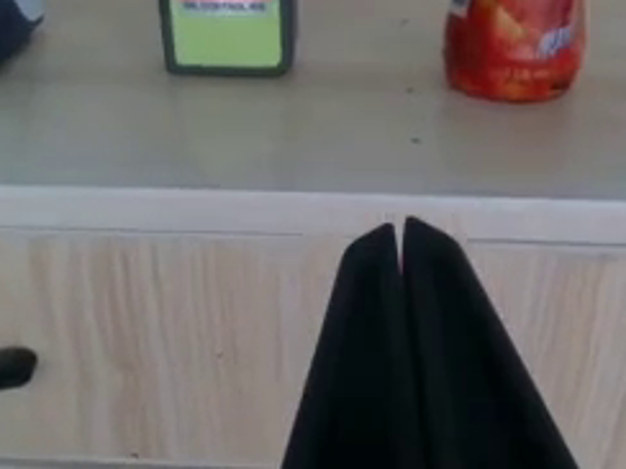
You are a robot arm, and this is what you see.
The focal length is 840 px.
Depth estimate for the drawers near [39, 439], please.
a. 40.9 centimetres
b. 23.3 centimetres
a

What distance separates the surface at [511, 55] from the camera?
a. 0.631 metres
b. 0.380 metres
b

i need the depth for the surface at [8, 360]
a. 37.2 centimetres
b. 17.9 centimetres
a

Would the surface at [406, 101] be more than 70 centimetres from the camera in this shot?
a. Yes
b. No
b

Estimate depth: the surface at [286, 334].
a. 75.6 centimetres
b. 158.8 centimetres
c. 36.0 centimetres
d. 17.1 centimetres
c

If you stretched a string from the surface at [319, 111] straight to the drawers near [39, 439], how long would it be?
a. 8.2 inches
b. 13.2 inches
a

